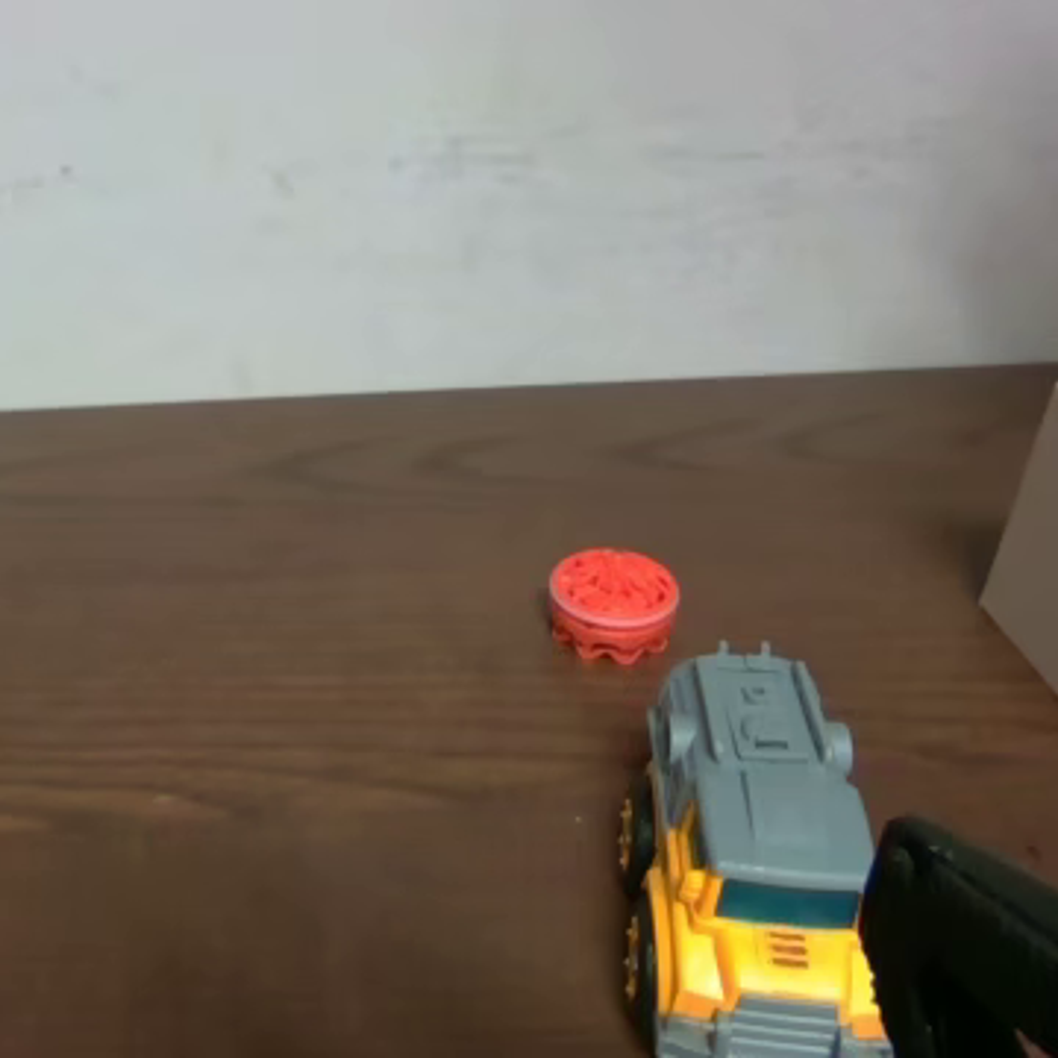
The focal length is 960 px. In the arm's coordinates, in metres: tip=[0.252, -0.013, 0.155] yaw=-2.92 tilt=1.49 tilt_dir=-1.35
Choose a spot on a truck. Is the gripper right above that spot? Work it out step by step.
Truck: pixel (745, 839)
Spot straight below the gripper: below the image
Gap right in the image: about 0.082 m
Gap up in the image: about 0.090 m
Image right, in the arm's axes = (cos(yaw), sin(yaw)) = (cos(-2.92), sin(-2.92)) = (-0.976, -0.220)
Image up, in the arm's axes = (-sin(yaw), cos(yaw)) = (0.220, -0.976)
Move = gap right * image right + gap up * image up = 0.082 * (-0.976, -0.220) + 0.090 * (0.220, -0.976) = (-0.060, -0.106) m
New position = tip + move = (0.252, -0.013) + (-0.060, -0.106) = (0.192, -0.119) m
Distance to move = sqrt((-0.060)^2 + (-0.106)^2) = 0.122 m
Lined up (within 0.02 m)? 0.122 >= 0.02, so no
